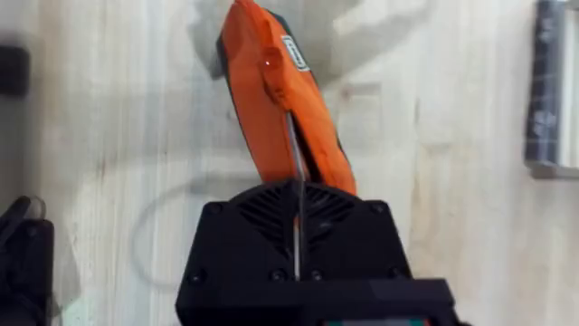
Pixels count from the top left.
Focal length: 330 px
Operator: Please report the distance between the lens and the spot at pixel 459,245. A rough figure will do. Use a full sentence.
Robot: From the lens, the spot at pixel 459,245 is about 0.39 m away.
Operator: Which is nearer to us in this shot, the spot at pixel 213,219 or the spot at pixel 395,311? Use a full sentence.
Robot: Of the spot at pixel 395,311 and the spot at pixel 213,219, the one nearer the lens is the spot at pixel 395,311.
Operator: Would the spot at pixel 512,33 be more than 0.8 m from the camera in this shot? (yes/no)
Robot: No
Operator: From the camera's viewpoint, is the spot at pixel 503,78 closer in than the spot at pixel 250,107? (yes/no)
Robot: No
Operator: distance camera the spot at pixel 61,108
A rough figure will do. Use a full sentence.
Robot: Judging by eye, the spot at pixel 61,108 is 0.34 m from the camera.
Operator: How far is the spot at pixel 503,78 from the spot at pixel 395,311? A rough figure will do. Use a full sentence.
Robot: The spot at pixel 503,78 and the spot at pixel 395,311 are 0.38 m apart.
